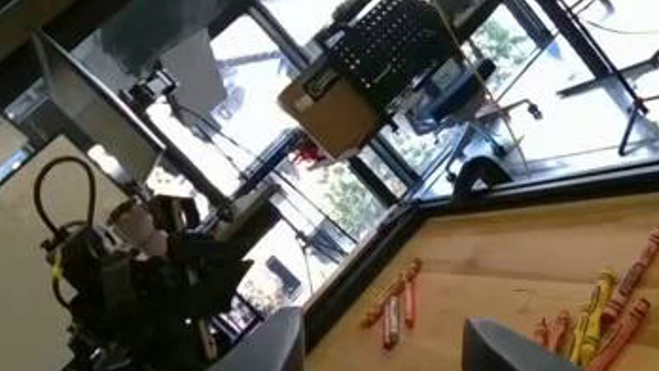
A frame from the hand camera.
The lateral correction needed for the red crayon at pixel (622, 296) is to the right.
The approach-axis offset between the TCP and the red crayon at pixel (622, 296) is 27.2 cm.
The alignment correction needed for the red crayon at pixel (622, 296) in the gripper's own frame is 17.5 cm right and 12.7 cm down.
